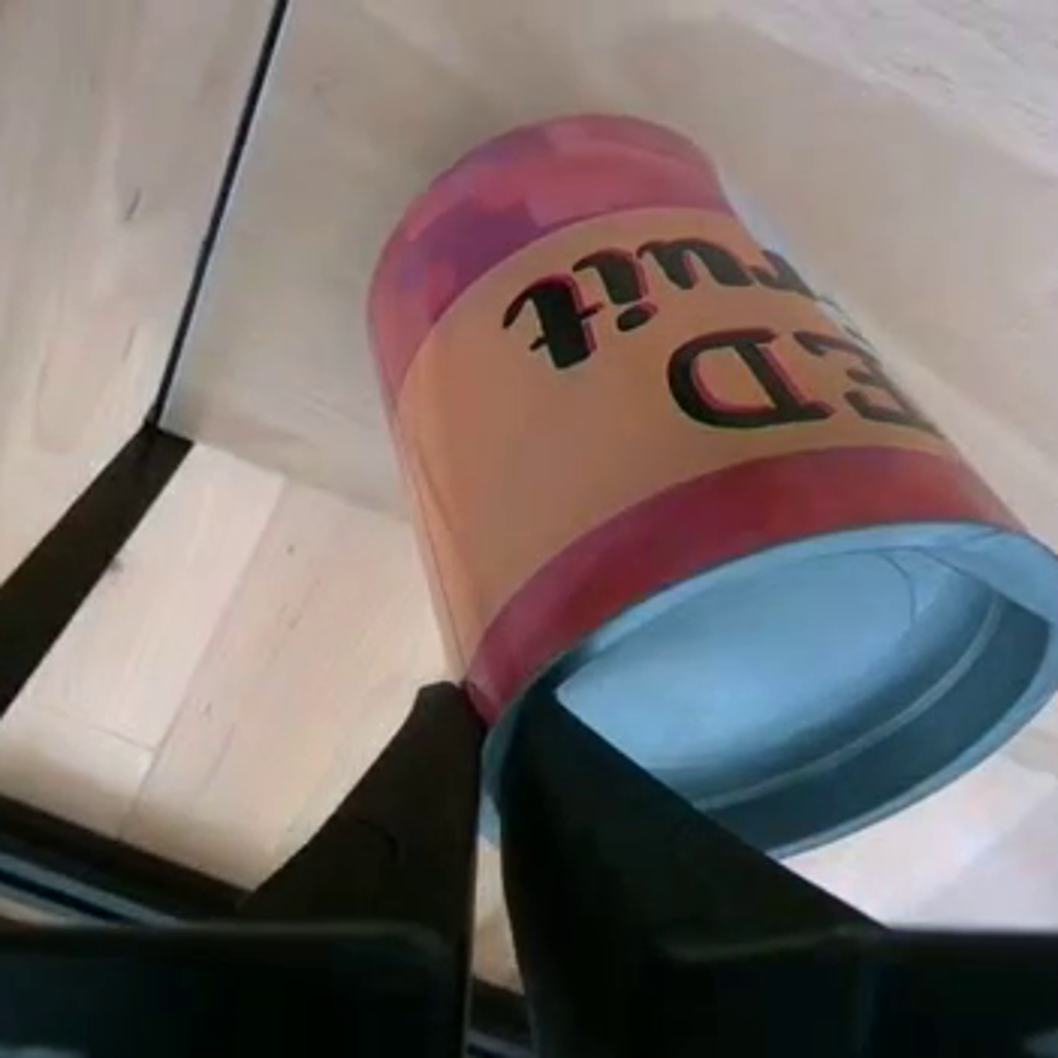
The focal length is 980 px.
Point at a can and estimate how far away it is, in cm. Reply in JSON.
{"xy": [736, 568], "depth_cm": 8.7}
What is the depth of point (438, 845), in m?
0.069
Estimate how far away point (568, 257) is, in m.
0.119
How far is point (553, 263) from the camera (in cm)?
11.9
